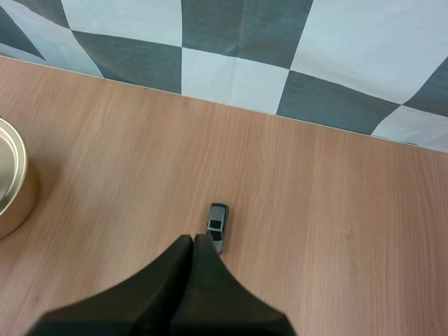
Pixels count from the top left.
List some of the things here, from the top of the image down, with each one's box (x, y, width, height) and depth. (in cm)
checkered cloth: [0, 0, 448, 151], 33.2 cm
gray toy car: [206, 203, 24, 50], 35.1 cm

